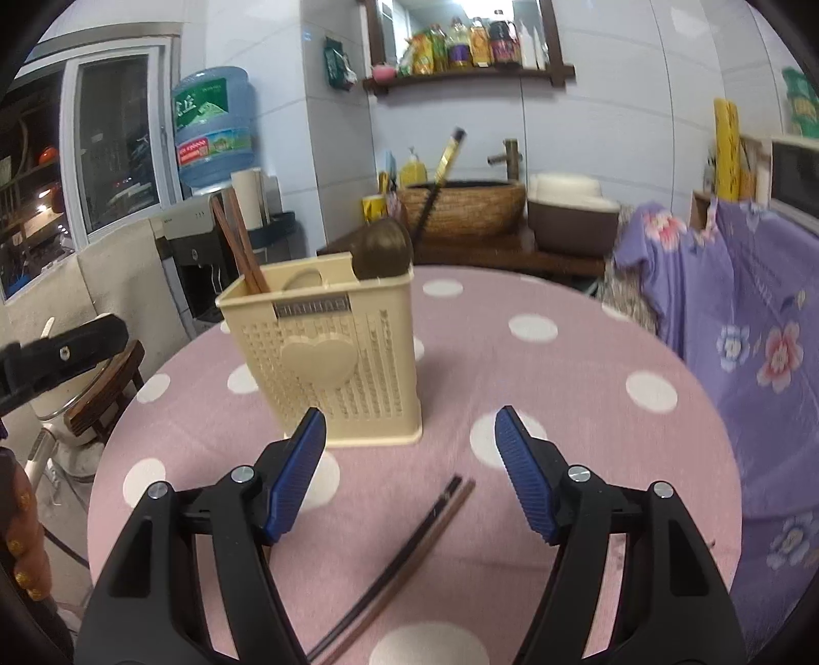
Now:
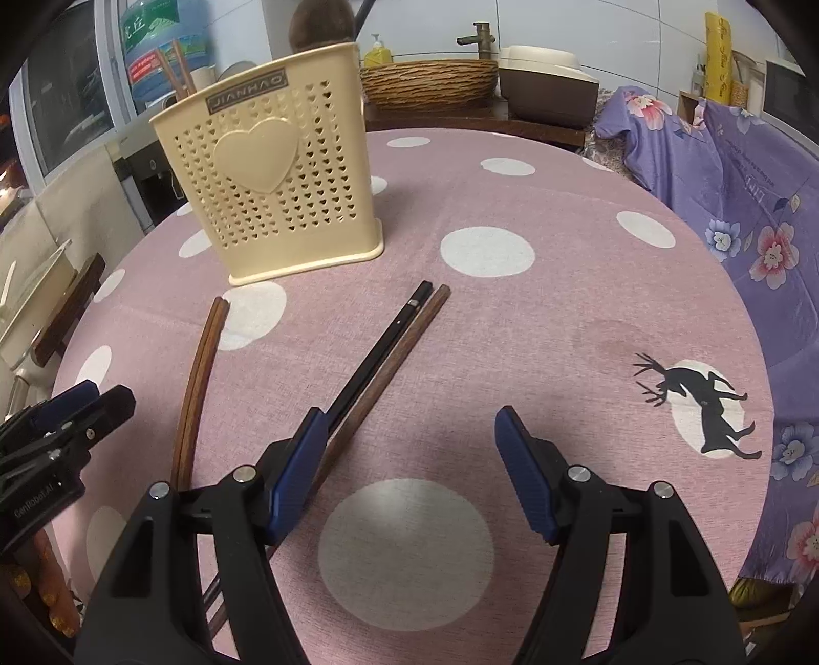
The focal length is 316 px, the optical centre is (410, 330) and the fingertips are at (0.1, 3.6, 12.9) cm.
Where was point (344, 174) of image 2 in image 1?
[395, 380]
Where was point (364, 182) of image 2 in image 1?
[410, 382]
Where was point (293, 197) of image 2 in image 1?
[349, 393]
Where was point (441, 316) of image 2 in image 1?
[467, 505]
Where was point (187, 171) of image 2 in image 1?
[254, 357]
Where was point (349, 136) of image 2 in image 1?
[401, 355]
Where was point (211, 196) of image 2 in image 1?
[276, 380]
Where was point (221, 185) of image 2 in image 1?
[286, 375]
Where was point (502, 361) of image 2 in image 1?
[511, 544]
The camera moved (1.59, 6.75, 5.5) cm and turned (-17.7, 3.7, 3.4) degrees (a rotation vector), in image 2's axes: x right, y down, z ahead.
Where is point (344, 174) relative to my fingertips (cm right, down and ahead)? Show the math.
In image 1: (395, 380)
Lens distortion: too large to triangulate
Depth by eye ~ 17.8 cm
Right of the camera ~ -4.1 cm
Down from the camera ~ -9.8 cm
From the fingertips = (right, down, depth) - fingertips = (-4.1, -9.8, 17.8) - (0.1, 3.6, 12.9) = (-4.2, -13.4, 4.9) cm
If I closed now, would that point be between the fingertips? no
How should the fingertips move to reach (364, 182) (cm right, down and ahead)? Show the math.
In image 1: (410, 382)
Lens distortion: too large to triangulate
Depth by eye ~ 18.7 cm
Right of the camera ~ -3.0 cm
Down from the camera ~ -9.6 cm
From the fingertips = (right, down, depth) - fingertips = (-3.0, -9.6, 18.7) - (0.1, 3.6, 12.9) = (-3.1, -13.2, 5.8) cm
If I closed now, would that point be between the fingertips? no
